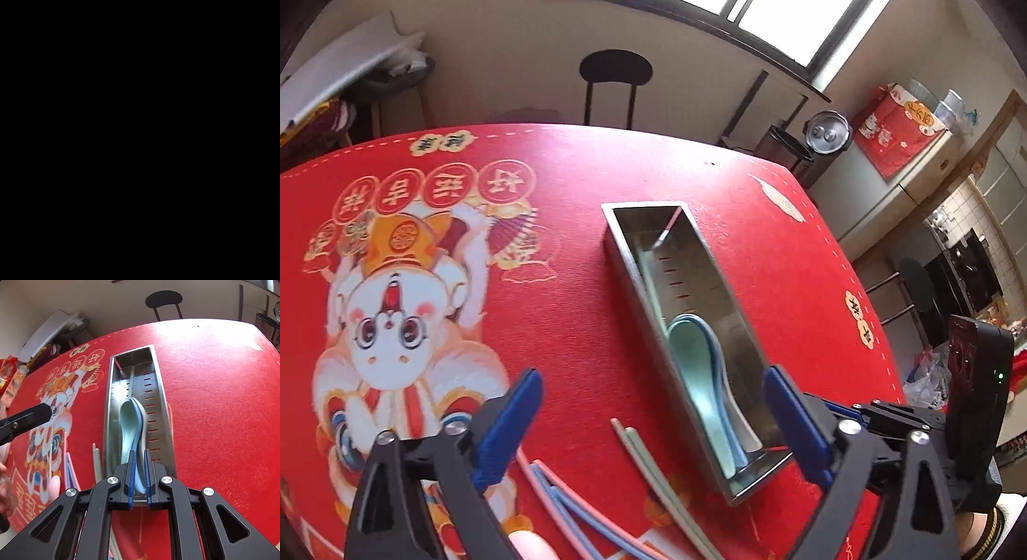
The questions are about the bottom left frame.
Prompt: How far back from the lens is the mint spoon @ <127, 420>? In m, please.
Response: about 0.208 meters

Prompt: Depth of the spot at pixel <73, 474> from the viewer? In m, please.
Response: about 0.215 meters

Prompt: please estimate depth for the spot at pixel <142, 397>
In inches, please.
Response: about 9.7 inches

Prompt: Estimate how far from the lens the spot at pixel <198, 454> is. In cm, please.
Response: about 17.7 centimeters

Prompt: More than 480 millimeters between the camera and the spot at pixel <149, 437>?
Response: no

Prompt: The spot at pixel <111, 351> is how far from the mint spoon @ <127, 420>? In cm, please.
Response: about 26.0 centimeters

